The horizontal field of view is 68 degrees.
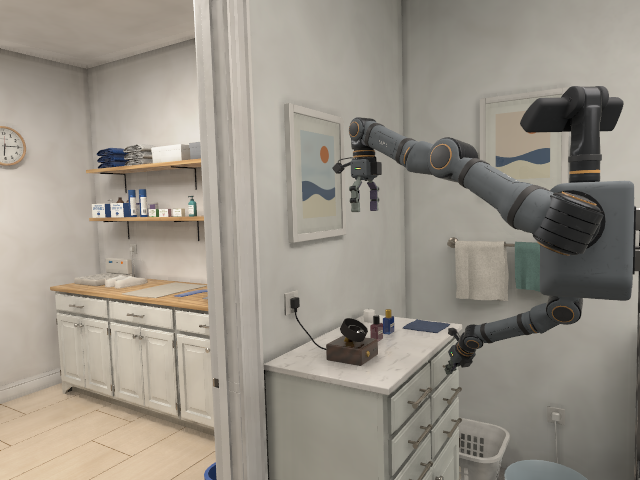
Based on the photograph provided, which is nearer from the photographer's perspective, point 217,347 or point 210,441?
point 217,347

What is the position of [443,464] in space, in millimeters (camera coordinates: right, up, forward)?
(507, -922, 1951)

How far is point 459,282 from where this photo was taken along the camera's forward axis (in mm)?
2592

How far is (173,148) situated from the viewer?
3.442m

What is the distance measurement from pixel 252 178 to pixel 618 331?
1923 mm

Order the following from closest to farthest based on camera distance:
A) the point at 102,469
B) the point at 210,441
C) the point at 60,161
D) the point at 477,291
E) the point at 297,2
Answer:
the point at 297,2
the point at 477,291
the point at 102,469
the point at 210,441
the point at 60,161

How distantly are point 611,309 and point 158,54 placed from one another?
357.0cm

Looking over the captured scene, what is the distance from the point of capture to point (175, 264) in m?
3.885

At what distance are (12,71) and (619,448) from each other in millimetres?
4764

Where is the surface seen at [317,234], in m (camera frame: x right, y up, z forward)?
(-0.010, 0.022, 1.941)

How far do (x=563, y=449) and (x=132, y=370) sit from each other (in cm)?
273.1

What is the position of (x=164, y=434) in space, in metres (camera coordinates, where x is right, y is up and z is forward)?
(-1.026, -1.283, 3.135)

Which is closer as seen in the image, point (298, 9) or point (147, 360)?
point (298, 9)

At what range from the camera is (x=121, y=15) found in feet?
10.186

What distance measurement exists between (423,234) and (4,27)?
10.311 ft

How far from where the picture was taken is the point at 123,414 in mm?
3455

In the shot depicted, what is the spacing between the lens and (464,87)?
2.573 metres

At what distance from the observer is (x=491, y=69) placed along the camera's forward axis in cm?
249.4

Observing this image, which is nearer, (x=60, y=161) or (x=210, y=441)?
(x=210, y=441)

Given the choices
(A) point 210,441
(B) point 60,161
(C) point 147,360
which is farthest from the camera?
(B) point 60,161

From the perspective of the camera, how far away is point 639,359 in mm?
992

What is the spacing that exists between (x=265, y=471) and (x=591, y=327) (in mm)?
1723

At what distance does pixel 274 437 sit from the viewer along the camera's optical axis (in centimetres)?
167.9
